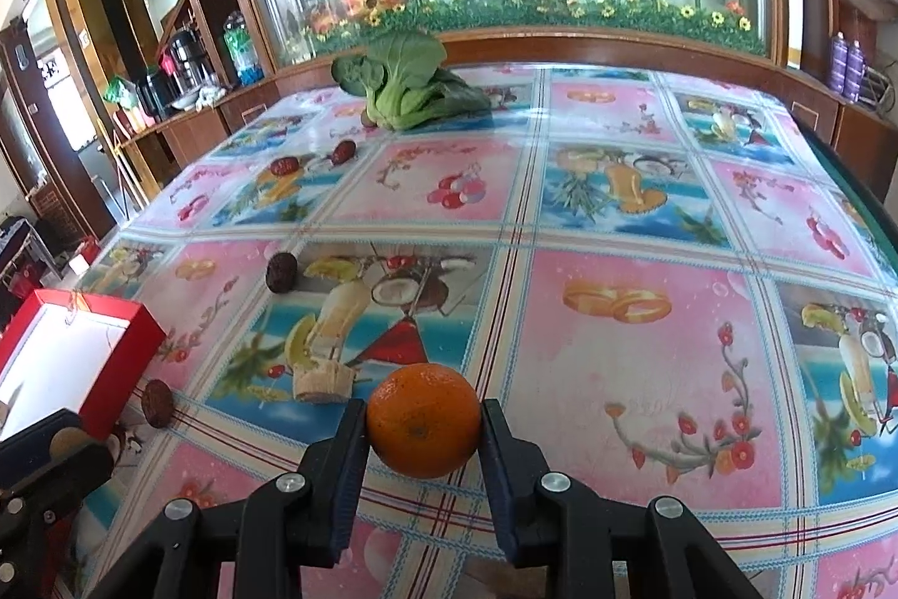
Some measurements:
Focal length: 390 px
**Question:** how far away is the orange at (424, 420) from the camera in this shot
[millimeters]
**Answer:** It's 103 mm away.

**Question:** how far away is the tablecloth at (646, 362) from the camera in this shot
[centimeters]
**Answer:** 14.0 cm or so.

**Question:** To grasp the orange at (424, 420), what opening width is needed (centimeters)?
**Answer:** Looks like 3.3 cm.

